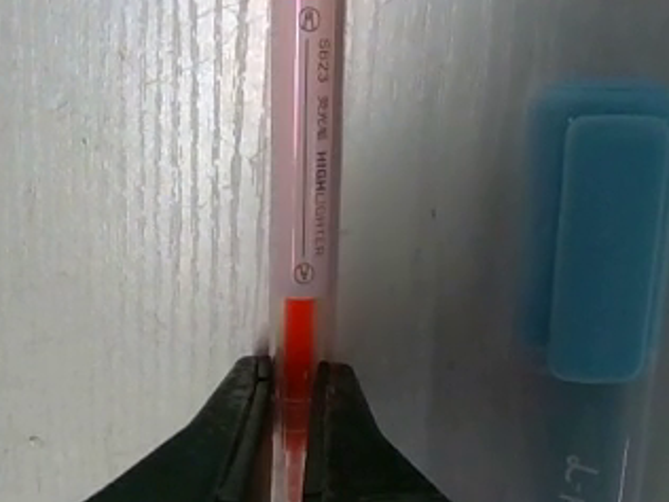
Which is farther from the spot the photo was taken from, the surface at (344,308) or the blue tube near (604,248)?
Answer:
the surface at (344,308)
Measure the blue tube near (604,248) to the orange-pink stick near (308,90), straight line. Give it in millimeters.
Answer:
53 mm
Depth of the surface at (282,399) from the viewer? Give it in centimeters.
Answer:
14.6 cm
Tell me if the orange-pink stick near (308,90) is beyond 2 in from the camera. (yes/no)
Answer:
yes
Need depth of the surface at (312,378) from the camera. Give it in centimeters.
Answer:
14.6 cm
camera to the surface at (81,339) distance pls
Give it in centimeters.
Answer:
15.4 cm
